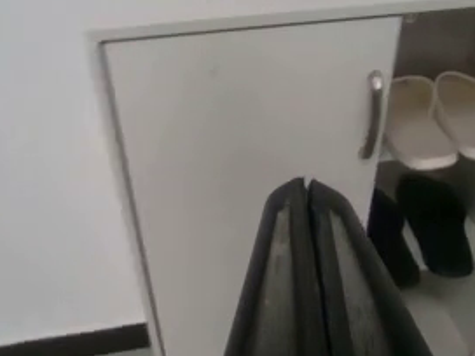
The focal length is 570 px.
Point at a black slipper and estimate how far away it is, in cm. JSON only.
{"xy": [433, 210], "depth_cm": 84.0}
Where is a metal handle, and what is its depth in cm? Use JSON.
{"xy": [376, 79], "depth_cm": 47.4}
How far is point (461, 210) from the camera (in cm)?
83.1
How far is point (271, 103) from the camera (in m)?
0.471
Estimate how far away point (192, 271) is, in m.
0.575
